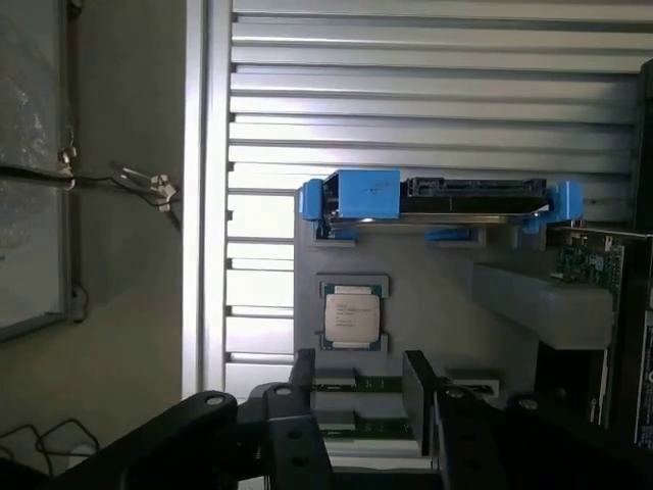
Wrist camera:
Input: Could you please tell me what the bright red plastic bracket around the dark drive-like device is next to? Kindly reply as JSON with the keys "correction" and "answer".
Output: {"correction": "The plastic bracket is blue, not bright red.", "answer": "It is next to the ridged metal surface."}
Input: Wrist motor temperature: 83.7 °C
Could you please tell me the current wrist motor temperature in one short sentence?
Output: The wrist motor temperature is 83.7 °C.
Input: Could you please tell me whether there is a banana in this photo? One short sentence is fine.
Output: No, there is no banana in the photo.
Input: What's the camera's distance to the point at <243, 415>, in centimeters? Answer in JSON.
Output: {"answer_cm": 10.2}
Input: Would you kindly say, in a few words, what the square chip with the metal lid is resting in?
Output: A grey holder
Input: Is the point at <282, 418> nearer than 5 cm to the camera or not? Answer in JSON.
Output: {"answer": false}
